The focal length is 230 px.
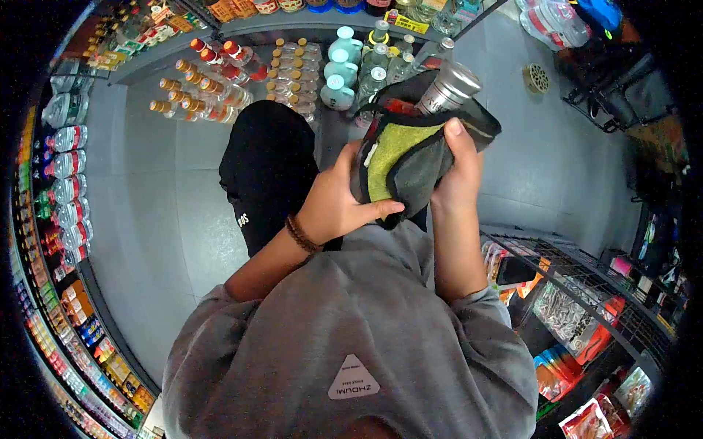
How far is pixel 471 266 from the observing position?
0.904 feet

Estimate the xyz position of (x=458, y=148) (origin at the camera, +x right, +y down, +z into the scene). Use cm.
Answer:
(8.9, -6.6, 16.7)

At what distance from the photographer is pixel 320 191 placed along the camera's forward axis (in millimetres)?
260

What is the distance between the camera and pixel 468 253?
0.27m

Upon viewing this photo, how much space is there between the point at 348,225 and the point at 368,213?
0.03 meters

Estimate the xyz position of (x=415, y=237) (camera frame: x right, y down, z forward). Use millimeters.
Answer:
(131, 23, 457)

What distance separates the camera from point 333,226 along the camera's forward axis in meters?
0.26

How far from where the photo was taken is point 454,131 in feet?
0.52

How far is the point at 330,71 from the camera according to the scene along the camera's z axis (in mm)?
516

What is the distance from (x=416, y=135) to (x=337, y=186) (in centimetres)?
11.7

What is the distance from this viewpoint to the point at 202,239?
788 millimetres

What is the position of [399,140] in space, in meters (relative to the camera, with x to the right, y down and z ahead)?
(0.036, -0.066, 0.162)

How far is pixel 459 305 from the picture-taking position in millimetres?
286

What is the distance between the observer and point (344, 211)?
256 mm

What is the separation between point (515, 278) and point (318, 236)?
62.6cm
